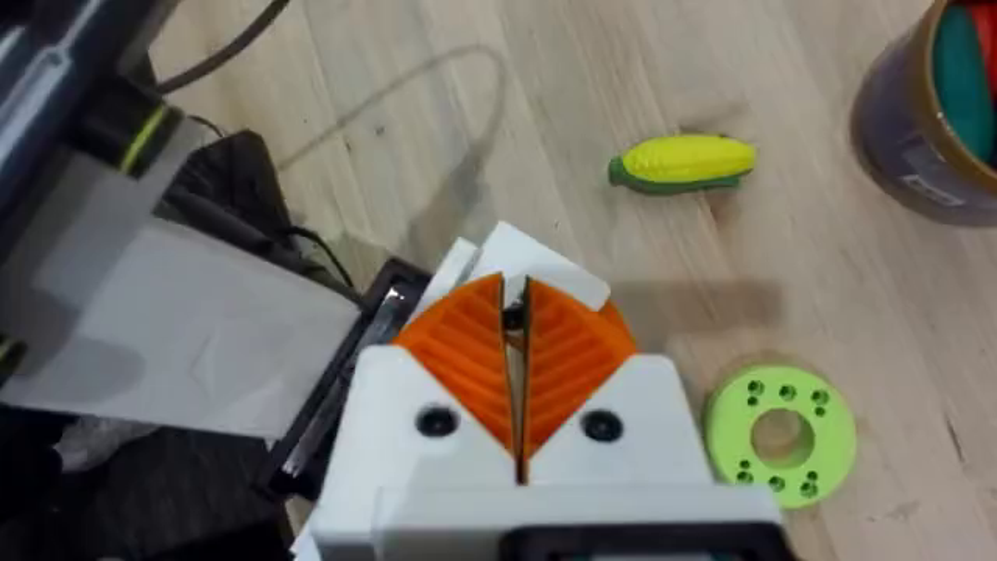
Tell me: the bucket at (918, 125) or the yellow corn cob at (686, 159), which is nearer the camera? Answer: the bucket
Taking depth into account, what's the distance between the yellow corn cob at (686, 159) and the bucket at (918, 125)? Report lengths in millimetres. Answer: 116 millimetres
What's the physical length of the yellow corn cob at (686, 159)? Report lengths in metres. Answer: 0.089 metres
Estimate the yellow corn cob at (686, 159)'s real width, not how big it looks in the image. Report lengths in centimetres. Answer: 3.6 centimetres
